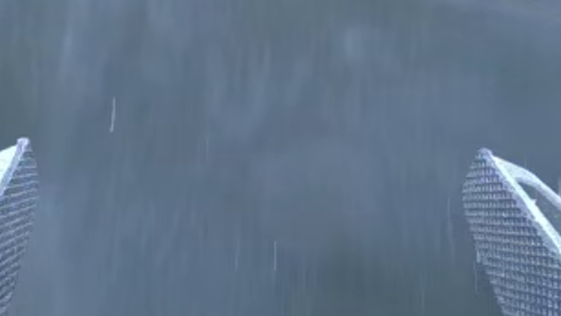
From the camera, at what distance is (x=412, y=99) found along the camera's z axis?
0.352 meters

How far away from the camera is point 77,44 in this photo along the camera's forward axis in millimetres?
329

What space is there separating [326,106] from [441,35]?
0.091 meters

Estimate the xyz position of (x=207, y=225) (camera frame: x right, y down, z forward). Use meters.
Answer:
(-0.037, 0.034, 0.297)

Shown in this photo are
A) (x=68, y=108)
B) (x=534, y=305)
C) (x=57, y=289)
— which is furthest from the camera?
(x=68, y=108)

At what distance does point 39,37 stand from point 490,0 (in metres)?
0.276

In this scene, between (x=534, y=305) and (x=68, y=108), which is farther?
(x=68, y=108)

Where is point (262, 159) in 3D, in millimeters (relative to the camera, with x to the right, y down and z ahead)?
(-11, 1, 318)

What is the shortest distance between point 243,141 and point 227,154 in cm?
1.2

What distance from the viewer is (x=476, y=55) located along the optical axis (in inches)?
14.69

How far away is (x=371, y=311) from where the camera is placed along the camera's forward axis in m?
0.293

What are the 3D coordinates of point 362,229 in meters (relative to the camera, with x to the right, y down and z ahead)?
(0.041, 0.037, 0.311)

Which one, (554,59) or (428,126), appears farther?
(554,59)

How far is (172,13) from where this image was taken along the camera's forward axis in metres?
0.350

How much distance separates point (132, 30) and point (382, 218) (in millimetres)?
175

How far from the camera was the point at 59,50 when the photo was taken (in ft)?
1.069

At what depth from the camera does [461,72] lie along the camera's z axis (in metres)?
0.366

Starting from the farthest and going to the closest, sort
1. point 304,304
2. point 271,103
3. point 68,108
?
1. point 271,103
2. point 68,108
3. point 304,304

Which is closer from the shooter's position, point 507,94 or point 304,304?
point 304,304

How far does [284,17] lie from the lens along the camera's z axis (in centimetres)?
36.2

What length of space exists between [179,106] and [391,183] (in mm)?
121

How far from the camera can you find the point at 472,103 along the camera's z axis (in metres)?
0.358

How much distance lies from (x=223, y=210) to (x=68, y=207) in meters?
0.078
